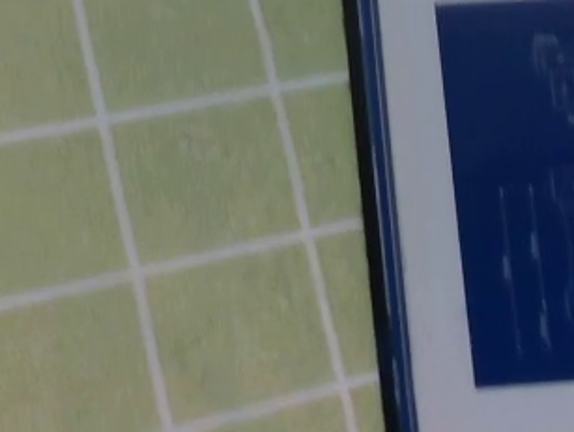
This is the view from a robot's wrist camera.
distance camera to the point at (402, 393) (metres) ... 0.31
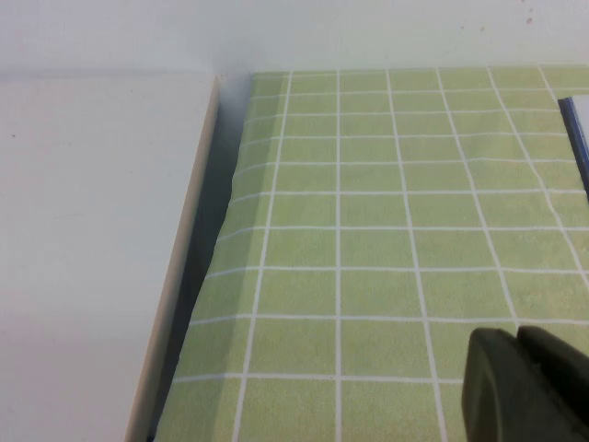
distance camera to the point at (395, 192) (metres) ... 0.42
